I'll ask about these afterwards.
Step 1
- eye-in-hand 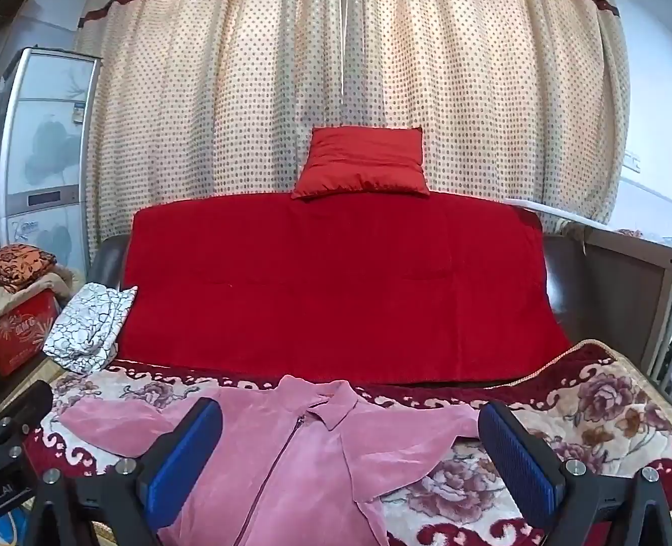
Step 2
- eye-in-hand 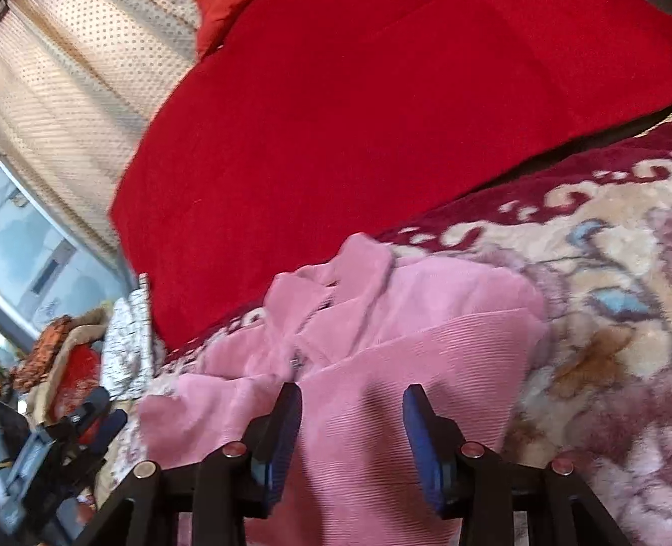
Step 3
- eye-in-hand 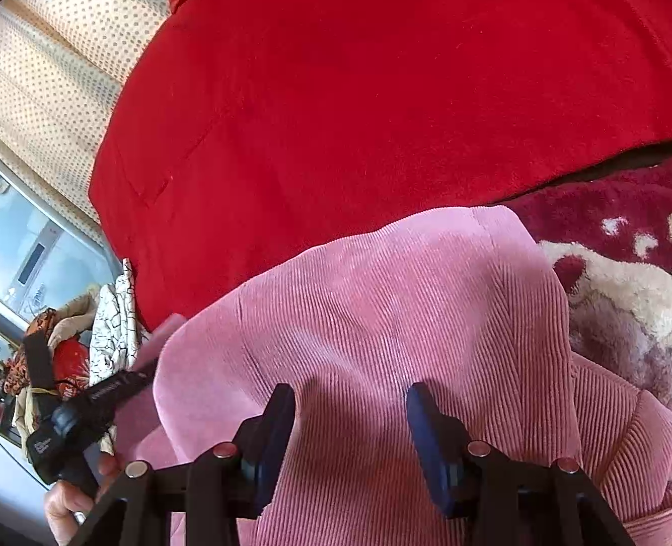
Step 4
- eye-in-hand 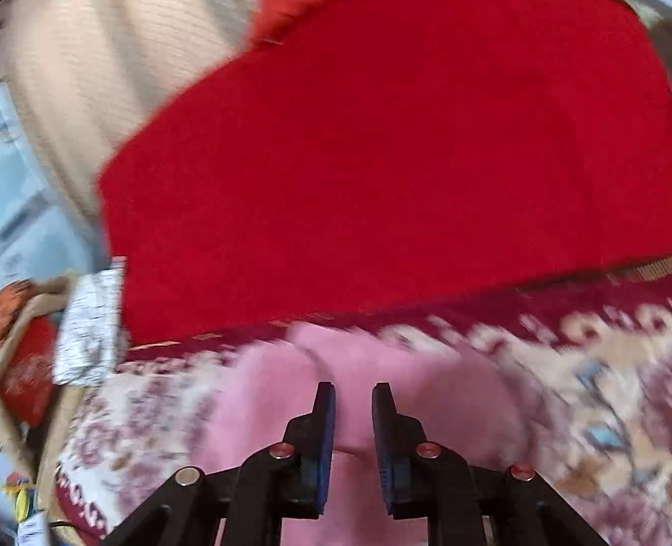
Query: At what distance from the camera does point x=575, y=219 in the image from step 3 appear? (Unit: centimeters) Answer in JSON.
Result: {"value_cm": 15.0}
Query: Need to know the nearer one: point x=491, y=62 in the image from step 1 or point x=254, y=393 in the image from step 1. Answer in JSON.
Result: {"value": "point x=254, y=393 in the image from step 1"}
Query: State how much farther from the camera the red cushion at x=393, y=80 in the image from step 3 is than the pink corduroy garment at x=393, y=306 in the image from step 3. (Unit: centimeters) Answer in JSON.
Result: {"value_cm": 10.3}
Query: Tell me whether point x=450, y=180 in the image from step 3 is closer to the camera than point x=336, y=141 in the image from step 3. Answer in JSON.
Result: {"value": true}
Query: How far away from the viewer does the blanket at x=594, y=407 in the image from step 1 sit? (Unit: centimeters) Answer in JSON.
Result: {"value_cm": 41.6}
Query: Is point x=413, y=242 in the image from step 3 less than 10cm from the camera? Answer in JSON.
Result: {"value": false}
